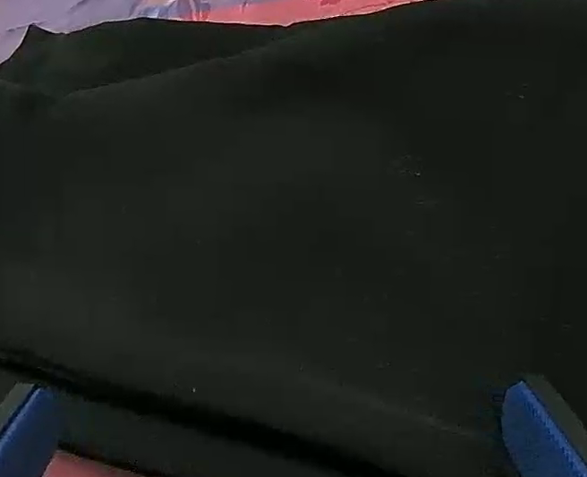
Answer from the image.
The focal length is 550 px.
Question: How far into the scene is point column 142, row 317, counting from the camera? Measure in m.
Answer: About 0.140 m

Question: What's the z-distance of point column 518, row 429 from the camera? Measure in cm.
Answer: About 9.5 cm

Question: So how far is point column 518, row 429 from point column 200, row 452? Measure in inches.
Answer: About 2.7 in

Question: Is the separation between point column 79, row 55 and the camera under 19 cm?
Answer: No

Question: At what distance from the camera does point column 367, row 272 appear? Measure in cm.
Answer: About 13.2 cm

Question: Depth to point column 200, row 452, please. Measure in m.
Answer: About 0.116 m

